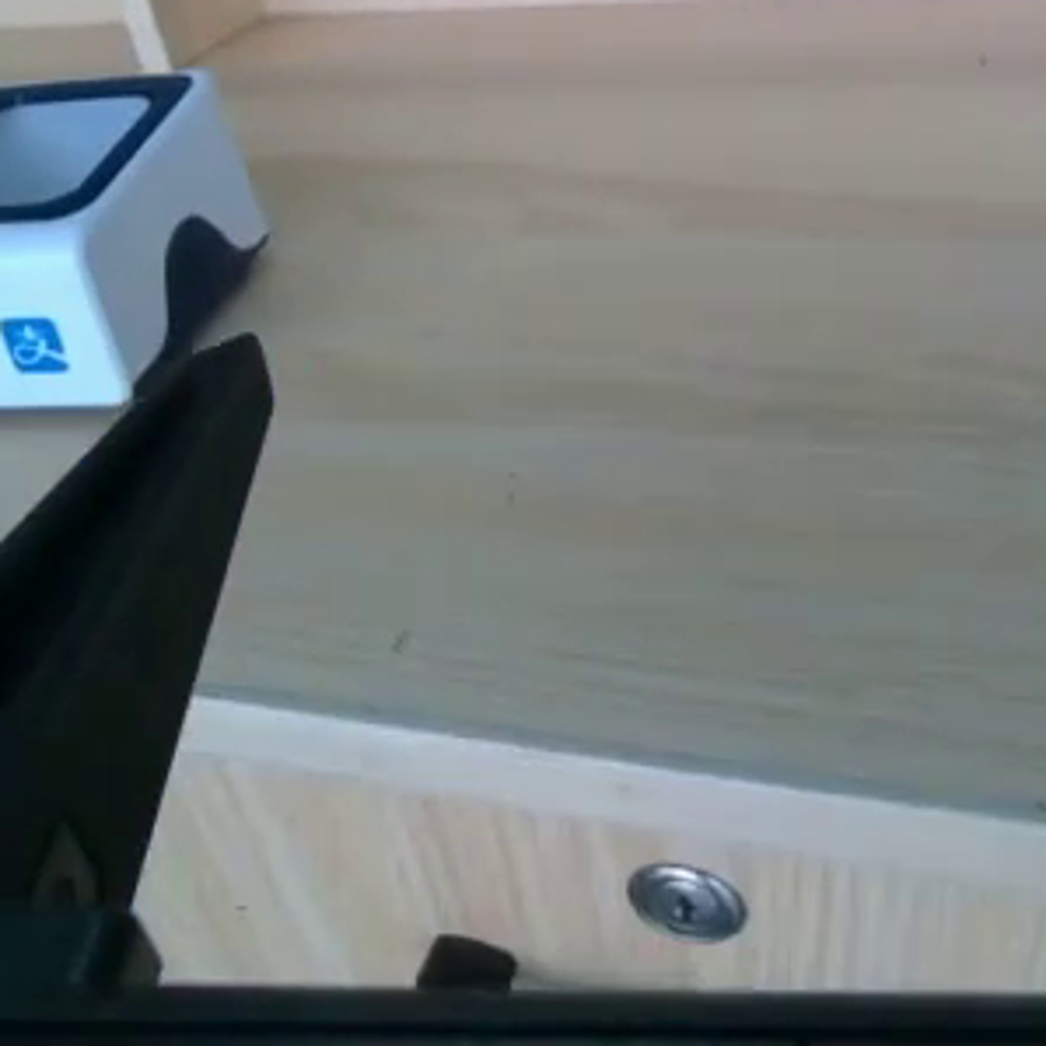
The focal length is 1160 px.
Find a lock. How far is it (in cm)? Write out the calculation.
Location: (683, 904)
Endpoints: (629, 892), (746, 911)
Apparent size = sqrt((746 - 629)^2 + (911 - 892)^2) = 119 px
True size ≈ 2.4 cm
Depth = focal length * true size / apparent size = 1160 * 2.4 / 119 = 23.4 cm
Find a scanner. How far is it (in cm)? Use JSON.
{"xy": [29, 243], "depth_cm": 31.2}
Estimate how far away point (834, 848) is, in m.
0.21
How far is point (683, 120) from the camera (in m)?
0.49
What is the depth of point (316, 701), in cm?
24.0
